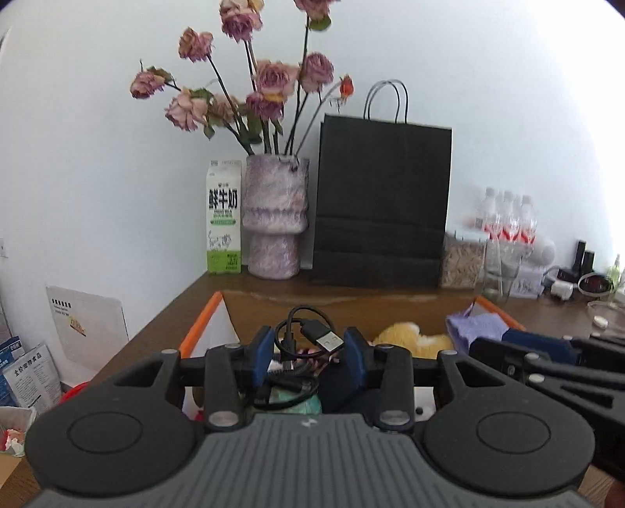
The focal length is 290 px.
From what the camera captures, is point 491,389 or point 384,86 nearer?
point 491,389

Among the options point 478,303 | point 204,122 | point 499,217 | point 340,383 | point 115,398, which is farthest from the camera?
point 499,217

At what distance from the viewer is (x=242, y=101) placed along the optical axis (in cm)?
58.2

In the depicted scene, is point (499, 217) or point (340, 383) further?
point (499, 217)

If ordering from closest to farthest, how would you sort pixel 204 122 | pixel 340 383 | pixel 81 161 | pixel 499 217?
pixel 340 383 < pixel 204 122 < pixel 499 217 < pixel 81 161

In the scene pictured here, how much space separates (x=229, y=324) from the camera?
0.319 meters

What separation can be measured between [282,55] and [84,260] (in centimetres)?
82.0

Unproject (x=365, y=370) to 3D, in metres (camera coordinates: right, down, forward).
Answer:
(0.019, 0.037, 0.094)

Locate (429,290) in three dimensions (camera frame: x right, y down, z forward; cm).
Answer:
(24.0, 5.9, 55.0)

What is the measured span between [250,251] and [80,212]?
59.6cm

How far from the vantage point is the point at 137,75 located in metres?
0.376

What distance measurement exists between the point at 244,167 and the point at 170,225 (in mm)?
261

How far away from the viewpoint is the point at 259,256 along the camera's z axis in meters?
0.574

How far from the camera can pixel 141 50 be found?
0.541m

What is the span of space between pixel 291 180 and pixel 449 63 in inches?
19.51

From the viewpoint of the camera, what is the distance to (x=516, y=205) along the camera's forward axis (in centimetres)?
58.3

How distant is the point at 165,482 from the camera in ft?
0.117

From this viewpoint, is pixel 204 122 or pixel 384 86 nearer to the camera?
pixel 204 122

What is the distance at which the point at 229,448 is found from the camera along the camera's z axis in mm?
48

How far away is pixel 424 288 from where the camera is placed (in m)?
0.558

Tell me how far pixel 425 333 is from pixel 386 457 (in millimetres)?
335

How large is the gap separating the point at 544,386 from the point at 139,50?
37.79 inches

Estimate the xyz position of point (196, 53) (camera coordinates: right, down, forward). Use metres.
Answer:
(-0.199, -0.363, 0.385)
